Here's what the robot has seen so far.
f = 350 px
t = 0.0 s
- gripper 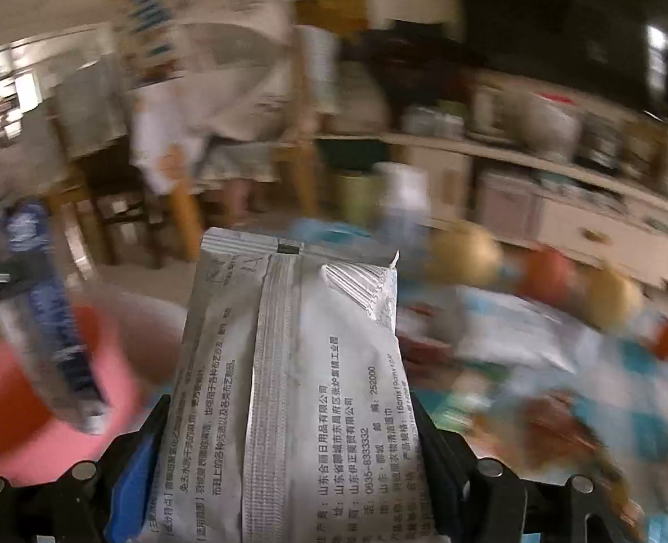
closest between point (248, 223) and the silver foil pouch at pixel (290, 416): The silver foil pouch at pixel (290, 416).
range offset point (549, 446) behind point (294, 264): 6.0 centimetres.
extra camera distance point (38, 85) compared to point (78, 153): 147.0 centimetres.
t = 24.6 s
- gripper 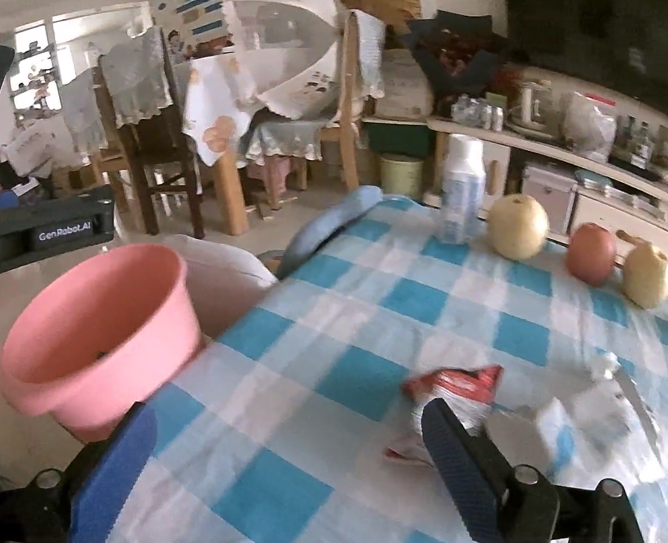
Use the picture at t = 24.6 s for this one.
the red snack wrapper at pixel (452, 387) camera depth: 20.3 centimetres.
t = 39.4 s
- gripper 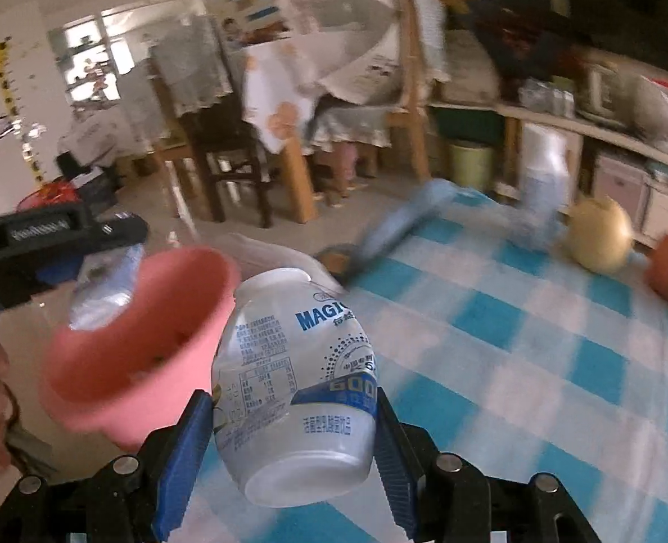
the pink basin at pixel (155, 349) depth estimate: 38.5 centimetres.
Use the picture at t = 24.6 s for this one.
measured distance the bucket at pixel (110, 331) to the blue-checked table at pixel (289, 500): 32.9 centimetres.
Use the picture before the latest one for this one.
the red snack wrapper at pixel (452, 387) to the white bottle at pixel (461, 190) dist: 25.7 centimetres.
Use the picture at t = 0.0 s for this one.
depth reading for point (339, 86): 139.4 centimetres.
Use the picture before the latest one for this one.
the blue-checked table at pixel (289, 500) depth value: 17.2 centimetres.
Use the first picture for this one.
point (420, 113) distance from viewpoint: 119.2 centimetres.
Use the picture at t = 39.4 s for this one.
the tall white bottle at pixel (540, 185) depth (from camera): 30.3 centimetres.
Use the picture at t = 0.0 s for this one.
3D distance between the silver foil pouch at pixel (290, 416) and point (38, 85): 481.6 centimetres.
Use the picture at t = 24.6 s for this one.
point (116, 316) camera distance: 36.6 centimetres.
